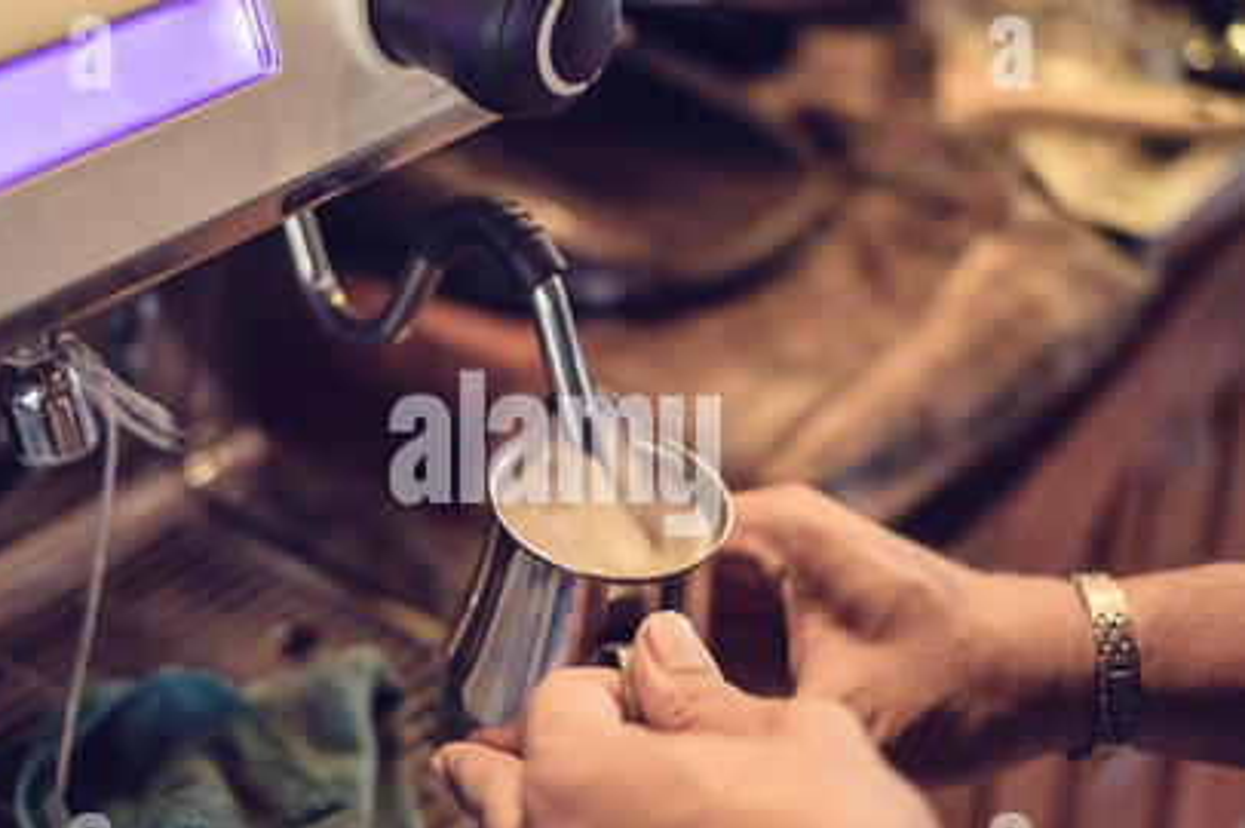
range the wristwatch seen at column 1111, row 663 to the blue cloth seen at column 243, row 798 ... 34.1 centimeters
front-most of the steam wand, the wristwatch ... The steam wand
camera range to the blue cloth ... 83.9 centimeters
